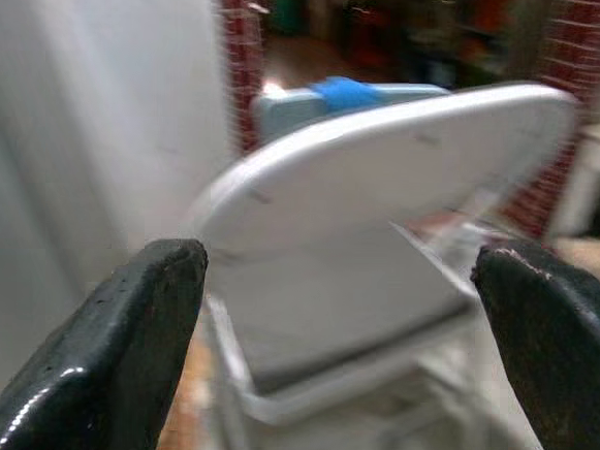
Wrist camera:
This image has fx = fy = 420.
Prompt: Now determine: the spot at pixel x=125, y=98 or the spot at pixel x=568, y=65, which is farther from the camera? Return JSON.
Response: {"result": "spot at pixel x=568, y=65"}

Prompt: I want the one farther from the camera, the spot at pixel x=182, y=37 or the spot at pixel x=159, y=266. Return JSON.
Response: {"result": "spot at pixel x=182, y=37"}

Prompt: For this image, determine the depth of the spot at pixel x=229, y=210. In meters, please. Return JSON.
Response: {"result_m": 0.282}

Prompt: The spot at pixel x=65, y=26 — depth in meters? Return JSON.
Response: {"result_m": 0.815}

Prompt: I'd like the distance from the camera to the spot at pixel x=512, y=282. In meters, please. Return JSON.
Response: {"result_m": 0.083}

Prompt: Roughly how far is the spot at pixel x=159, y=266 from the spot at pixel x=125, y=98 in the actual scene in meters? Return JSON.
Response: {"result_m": 0.925}

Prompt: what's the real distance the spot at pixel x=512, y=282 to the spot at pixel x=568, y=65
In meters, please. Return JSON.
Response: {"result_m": 1.383}

